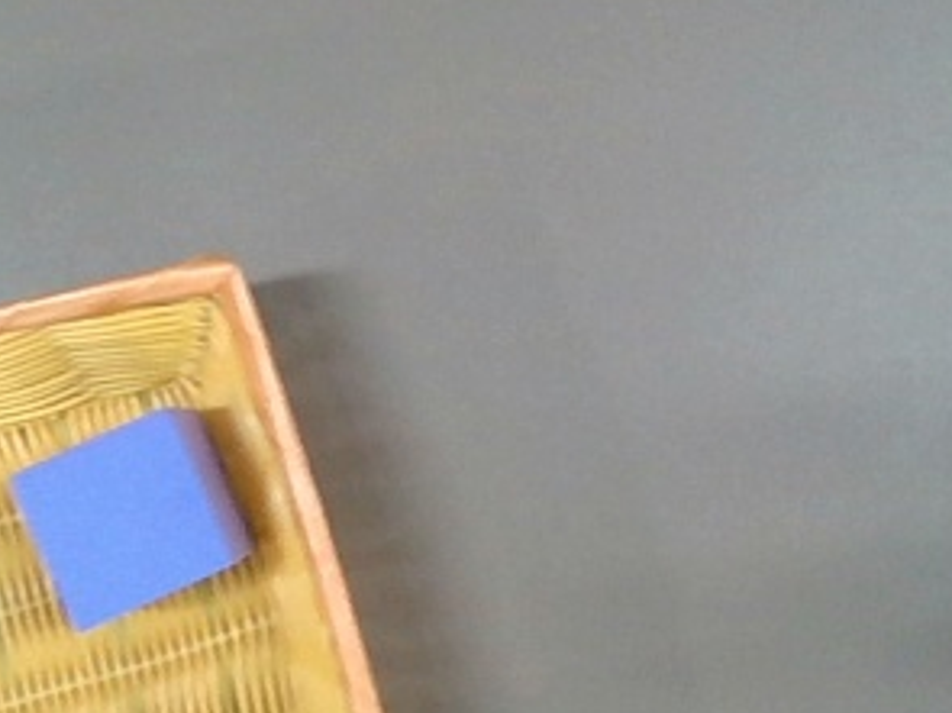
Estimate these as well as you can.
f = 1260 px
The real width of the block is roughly 68 mm.
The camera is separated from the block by 434 mm.
